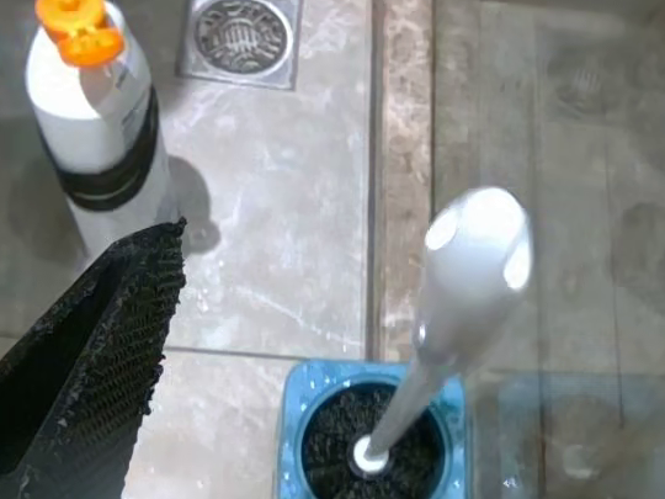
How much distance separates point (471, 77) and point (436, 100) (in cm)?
4.0

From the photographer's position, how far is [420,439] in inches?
17.13

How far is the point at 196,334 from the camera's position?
24.04 inches

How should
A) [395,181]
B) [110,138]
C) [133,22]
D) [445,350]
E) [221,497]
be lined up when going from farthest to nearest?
[133,22] > [395,181] > [221,497] > [110,138] > [445,350]

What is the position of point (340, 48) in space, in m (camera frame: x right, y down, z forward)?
(0.008, -0.180, 0.734)

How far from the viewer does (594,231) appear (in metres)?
0.667

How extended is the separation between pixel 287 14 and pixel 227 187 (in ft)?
0.606

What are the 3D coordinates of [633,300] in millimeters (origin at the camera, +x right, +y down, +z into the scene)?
(251, 42, 646)

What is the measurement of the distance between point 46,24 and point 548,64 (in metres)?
0.484

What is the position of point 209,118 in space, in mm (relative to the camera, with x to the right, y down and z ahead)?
(-102, -108, 682)

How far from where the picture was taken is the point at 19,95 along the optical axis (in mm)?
665

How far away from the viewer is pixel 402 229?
2.028ft

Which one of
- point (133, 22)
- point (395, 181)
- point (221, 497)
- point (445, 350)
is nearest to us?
point (445, 350)

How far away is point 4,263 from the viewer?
610 mm

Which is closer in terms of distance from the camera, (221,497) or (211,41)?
(221,497)

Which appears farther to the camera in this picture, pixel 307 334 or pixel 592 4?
pixel 592 4

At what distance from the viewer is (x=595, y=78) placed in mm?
735

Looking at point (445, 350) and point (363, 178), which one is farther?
point (363, 178)

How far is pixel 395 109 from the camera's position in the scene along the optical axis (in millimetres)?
659

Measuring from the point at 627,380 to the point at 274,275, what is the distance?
0.969 feet

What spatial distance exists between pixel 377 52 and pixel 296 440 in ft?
1.320

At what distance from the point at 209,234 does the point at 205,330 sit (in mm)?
80

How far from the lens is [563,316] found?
63.3 cm
